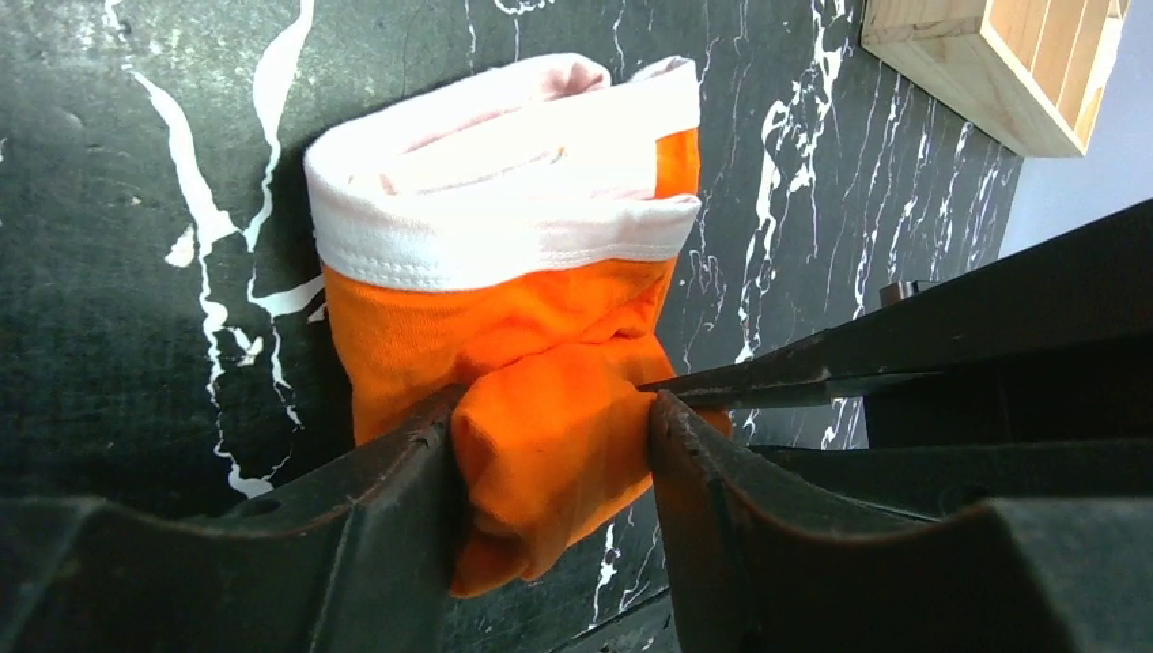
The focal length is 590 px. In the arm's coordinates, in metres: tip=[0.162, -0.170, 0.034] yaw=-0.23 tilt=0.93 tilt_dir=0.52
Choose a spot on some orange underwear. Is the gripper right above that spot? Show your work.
Orange underwear: at (503, 313)
Going straight down, the gripper lands at: (496, 377)
Gap right in the image ≈ -0.016 m
Gap up in the image ≈ 0.026 m
Image right, in the arm's axes = (cos(yaw), sin(yaw)) = (cos(-0.23), sin(-0.23)) = (0.974, -0.228)
Image up, in the arm's axes = (-sin(yaw), cos(yaw)) = (0.228, 0.974)
Move = gap right · image right + gap up · image up = -0.016 · (0.974, -0.228) + 0.026 · (0.228, 0.974) = (-0.010, 0.029) m
Goal = tip + move = (0.162, -0.170) + (-0.010, 0.029) = (0.152, -0.141) m
Distance to move = √((-0.010)² + 0.029²) = 0.031 m
Lined up (within 0.02 m)? 0.031 ≥ 0.02, so no
